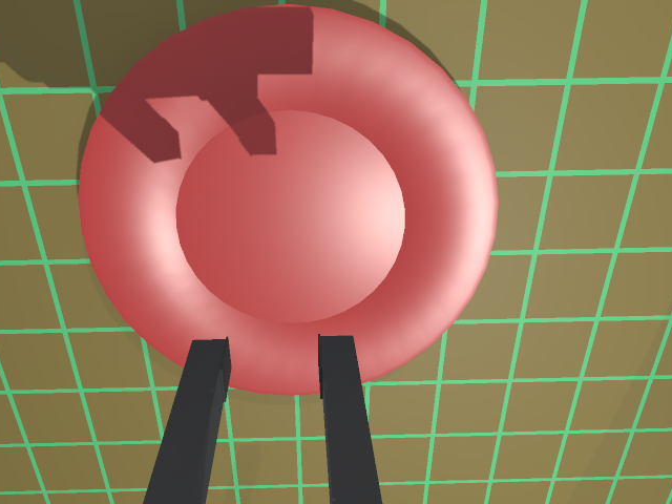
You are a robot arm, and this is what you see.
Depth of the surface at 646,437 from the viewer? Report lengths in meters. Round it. 0.35 meters
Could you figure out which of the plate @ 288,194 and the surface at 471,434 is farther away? the surface at 471,434
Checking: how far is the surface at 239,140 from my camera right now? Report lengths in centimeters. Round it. 24 centimeters
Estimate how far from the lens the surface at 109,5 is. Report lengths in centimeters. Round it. 22 centimeters
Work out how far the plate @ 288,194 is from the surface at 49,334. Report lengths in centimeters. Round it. 17 centimeters
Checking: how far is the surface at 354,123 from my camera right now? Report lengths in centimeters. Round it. 24 centimeters
